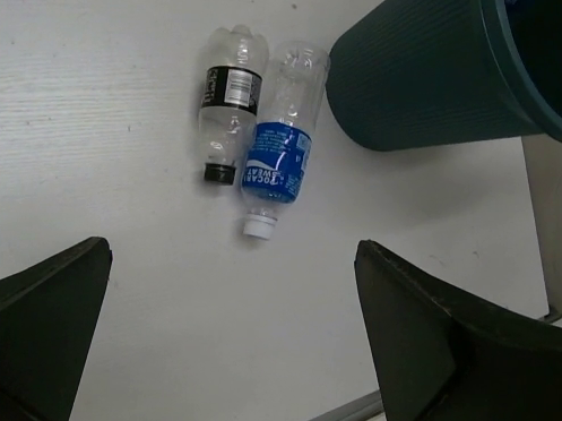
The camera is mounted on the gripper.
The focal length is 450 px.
the blue label at column 278, row 155 left-right relation to gripper = right
gripper tip distance to the ribbed teal bin at column 433, row 70 (mm) = 308
camera-to-blue label at column 278, row 155 distance (mm) = 435
